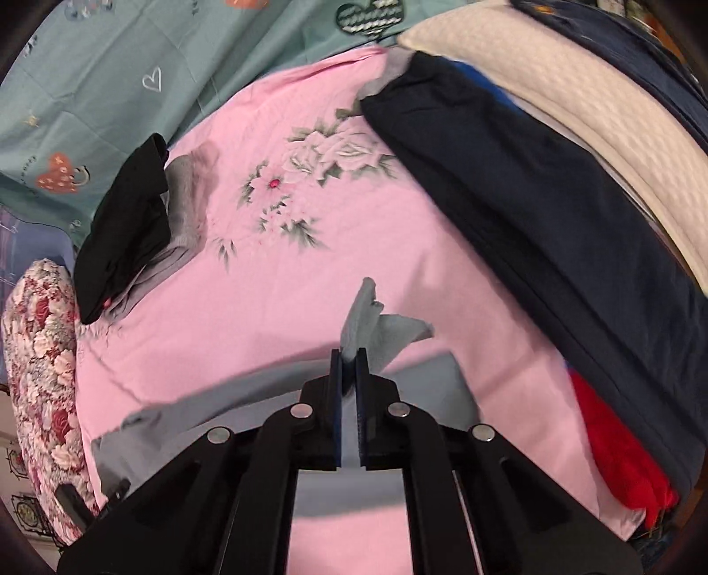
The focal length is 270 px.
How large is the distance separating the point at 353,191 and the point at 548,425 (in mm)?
294

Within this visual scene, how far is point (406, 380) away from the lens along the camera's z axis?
0.201 meters

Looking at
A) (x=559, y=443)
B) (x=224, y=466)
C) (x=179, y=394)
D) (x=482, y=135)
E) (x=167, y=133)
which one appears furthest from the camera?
(x=167, y=133)

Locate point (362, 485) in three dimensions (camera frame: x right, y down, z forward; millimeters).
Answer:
(10, 161, 181)

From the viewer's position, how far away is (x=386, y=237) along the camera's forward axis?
10.09 inches

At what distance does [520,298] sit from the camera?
189 mm

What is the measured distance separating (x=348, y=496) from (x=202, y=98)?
2.030ft

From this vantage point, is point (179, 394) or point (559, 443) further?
point (179, 394)

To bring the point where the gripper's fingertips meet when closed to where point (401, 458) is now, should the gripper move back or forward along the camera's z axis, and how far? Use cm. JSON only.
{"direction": "back", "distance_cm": 6.4}

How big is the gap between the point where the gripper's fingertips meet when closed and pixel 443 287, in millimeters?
129

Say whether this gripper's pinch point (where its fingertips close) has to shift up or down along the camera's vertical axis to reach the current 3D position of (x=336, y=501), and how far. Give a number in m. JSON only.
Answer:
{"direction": "down", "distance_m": 0.145}

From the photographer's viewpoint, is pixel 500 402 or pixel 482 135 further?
pixel 482 135

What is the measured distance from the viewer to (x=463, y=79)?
23.4 centimetres

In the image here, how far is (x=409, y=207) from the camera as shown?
0.853 feet

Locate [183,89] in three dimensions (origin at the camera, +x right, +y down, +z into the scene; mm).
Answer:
(-296, -355, 318)

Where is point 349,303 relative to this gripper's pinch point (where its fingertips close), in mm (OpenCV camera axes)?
(-1, -23, 116)

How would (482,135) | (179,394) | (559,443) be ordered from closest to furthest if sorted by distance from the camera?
(559,443)
(482,135)
(179,394)

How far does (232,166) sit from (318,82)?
7.89 inches

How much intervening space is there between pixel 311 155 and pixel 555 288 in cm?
30.7

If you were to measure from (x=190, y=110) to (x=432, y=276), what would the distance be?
1.684 feet

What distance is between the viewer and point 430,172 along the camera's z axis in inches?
9.76

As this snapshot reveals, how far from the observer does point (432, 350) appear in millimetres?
209

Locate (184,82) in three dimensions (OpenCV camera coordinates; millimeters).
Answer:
(-291, -363, 307)

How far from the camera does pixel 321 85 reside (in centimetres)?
34.9

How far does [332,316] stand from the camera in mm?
246

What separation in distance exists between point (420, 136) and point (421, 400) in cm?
25.9

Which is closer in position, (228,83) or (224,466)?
(224,466)
